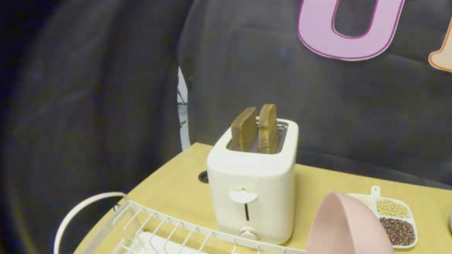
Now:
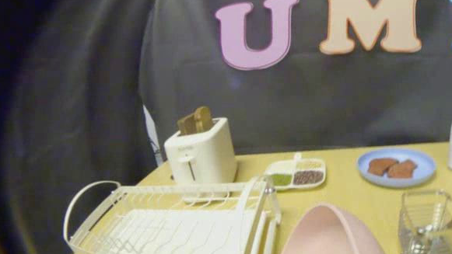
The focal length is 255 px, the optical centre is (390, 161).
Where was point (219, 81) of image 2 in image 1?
[286, 60]
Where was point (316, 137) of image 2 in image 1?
[386, 160]
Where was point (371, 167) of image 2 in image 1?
out of view
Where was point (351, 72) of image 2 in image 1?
[451, 97]
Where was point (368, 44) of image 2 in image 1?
out of view
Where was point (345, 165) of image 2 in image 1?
[433, 216]
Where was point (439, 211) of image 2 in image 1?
out of view
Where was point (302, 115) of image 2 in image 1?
[379, 131]
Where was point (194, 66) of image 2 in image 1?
[257, 34]
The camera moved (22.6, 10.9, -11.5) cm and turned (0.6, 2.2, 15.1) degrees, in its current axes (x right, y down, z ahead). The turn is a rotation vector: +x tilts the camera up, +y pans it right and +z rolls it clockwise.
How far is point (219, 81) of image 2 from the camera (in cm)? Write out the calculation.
Same point in image 1: (286, 60)
Lens distortion: too large to triangulate
Depth ~ 72.0 cm
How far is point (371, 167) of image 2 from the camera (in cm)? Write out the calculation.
Same point in image 1: out of view, so can't triangulate
Depth ~ 64.1 cm
